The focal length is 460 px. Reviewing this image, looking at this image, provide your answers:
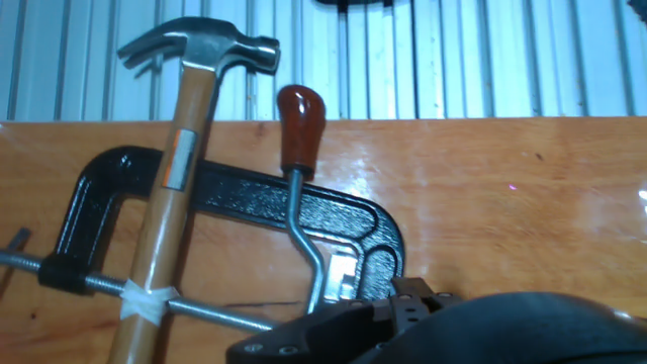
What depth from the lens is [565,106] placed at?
0.438 meters

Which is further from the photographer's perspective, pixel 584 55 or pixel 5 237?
pixel 584 55

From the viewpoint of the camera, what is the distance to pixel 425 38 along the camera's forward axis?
1.476 feet

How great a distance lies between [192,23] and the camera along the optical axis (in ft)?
1.347

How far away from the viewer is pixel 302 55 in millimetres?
447

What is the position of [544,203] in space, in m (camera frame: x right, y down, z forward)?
(0.195, 0.018, 0.418)

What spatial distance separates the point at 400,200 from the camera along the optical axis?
418mm

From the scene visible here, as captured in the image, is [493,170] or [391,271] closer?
[391,271]

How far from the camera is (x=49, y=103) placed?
437 mm

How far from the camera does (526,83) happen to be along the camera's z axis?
44.2 cm

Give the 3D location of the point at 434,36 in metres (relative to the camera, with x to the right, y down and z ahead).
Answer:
(0.102, -0.144, 0.450)

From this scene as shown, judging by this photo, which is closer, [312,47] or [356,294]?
[356,294]

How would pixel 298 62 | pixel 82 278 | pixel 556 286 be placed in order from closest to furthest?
1. pixel 82 278
2. pixel 556 286
3. pixel 298 62

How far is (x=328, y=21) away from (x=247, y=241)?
0.747ft

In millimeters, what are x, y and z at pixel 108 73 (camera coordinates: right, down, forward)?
(-214, -107, 443)

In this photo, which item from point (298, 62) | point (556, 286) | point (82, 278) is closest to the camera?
point (82, 278)

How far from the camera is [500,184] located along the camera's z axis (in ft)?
1.382

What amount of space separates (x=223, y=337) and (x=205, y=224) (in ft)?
0.326

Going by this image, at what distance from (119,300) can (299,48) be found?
0.285m

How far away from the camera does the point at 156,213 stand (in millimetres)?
371

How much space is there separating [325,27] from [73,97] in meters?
0.251

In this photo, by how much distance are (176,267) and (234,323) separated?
7.6 cm

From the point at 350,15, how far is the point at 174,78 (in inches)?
7.19
